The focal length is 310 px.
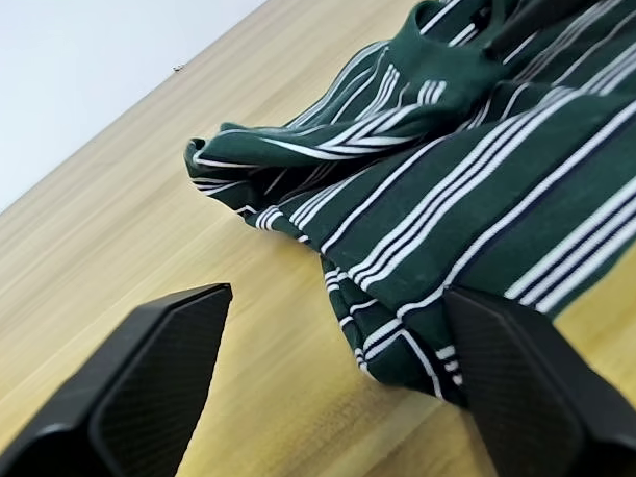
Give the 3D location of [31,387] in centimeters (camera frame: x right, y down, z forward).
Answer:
(-16.7, 8.7, 18.0)

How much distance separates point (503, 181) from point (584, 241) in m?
0.027

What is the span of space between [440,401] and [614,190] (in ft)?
0.250

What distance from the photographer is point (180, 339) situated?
70 mm

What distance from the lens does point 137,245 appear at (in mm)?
241

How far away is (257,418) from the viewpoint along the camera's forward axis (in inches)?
4.29

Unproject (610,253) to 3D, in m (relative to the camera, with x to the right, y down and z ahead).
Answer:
(0.078, 0.004, 0.082)

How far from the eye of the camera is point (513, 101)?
124 mm

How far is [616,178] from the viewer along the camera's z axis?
0.283ft

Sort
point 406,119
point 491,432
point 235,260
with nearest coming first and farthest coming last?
point 491,432 < point 406,119 < point 235,260

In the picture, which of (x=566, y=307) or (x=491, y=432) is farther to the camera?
(x=566, y=307)

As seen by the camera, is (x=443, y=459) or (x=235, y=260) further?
(x=235, y=260)

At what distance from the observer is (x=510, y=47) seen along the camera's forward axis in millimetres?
138

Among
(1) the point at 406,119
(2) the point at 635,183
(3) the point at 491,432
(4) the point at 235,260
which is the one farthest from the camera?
(4) the point at 235,260

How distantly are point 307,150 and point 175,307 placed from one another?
0.072 meters

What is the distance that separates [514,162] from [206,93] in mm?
432

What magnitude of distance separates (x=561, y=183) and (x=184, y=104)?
18.58 inches

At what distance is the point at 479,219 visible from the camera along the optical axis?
0.313ft

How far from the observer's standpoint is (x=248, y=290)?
156mm

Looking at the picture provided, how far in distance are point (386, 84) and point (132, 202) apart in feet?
0.839

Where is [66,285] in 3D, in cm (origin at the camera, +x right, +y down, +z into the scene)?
(-19.8, 3.8, 25.0)

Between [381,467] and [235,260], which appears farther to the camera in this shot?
[235,260]

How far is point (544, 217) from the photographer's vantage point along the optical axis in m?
0.089
